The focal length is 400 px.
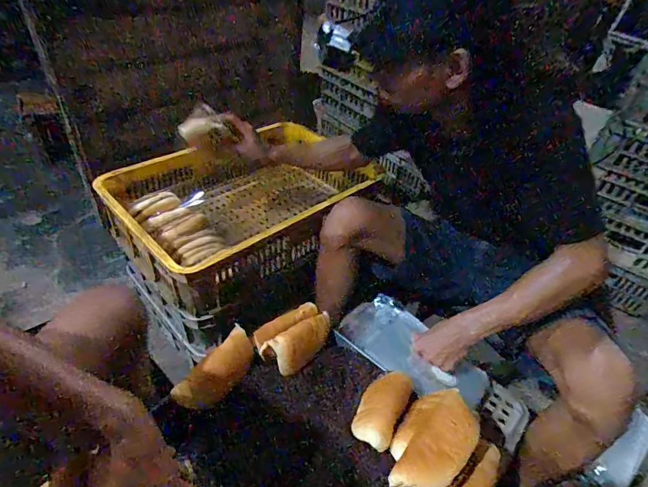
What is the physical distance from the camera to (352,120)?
1.24 meters

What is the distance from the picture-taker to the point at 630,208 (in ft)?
3.91

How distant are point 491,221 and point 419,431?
52.2 centimetres

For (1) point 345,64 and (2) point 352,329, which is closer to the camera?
(2) point 352,329

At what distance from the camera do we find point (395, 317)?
881 mm

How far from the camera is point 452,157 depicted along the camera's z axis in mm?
895

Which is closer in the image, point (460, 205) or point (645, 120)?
point (460, 205)

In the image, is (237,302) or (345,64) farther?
(345,64)

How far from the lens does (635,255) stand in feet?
4.00

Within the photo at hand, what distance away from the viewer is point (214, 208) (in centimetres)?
111.5

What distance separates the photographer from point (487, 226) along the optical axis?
925 mm

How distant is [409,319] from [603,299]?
0.81 m

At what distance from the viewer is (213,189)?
114.3cm

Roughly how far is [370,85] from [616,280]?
97.8cm

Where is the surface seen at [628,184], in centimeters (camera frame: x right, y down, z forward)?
(89.9, -17.3, 117.2)

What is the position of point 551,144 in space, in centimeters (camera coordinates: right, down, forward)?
(47.8, -20.9, 83.5)

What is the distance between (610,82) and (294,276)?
1.01 metres

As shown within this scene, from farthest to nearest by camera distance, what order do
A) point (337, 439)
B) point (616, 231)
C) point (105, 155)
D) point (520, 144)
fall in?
point (616, 231)
point (105, 155)
point (520, 144)
point (337, 439)

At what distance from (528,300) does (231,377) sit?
1.696ft

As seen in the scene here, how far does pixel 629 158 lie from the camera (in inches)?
45.15

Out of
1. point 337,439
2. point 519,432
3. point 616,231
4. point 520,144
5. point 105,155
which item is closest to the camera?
point 337,439

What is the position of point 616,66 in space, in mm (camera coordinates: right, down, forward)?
(785, -475, 1066)

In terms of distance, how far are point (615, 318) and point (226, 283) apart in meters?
1.27
